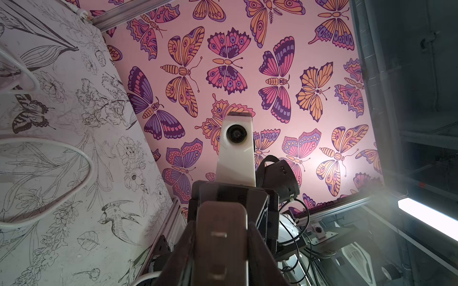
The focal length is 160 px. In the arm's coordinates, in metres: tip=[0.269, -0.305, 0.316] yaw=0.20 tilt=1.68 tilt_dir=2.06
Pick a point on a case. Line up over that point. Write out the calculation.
Case: at (223, 222)
Spot straight below the gripper: left of the image
Error right in the image ~ -0.012 m (measured in the arm's xy plane; from this camera angle, the point appears right of the landing spot)
Error up in the image ~ -0.012 m
Image right, in the arm's axes = (cos(yaw), sin(yaw)) = (cos(0.20), sin(0.20)) = (0.980, 0.199)
Image up, in the arm's axes = (-sin(yaw), cos(yaw)) = (-0.199, 0.980)
Move = error right * image right + error up * image up = -0.012 * (0.980, 0.199) + (-0.012) * (-0.199, 0.980) = (-0.009, -0.014) m
Target = tip + move = (0.269, -0.305) + (-0.009, -0.014) = (0.260, -0.319) m
Distance to move = sqrt((-0.009)**2 + (-0.014)**2) = 0.017 m
Lined up before moving (within 0.02 m)? 0.017 < 0.02, so yes
